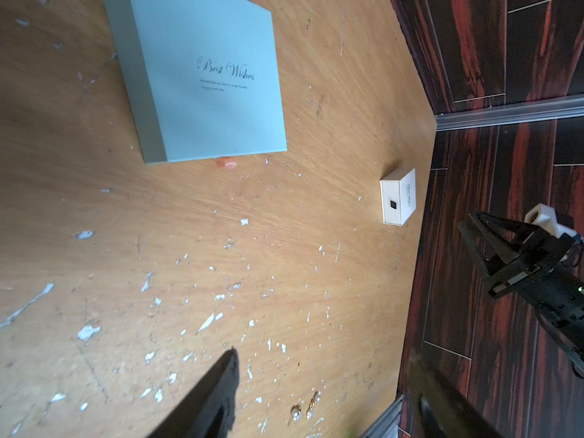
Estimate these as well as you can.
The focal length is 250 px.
distance to the spot at pixel [295, 352] minus distance to the spot at pixel [218, 365]:
21.1cm
est. distance the spot at pixel [325, 341] to the spot at pixel [295, 352]:
6.6cm
more distant of the spot at pixel [51, 308] / the spot at pixel [283, 67]:
the spot at pixel [283, 67]
est. distance the spot at pixel [218, 365] to the spot at pixel [283, 67]:
24.7cm
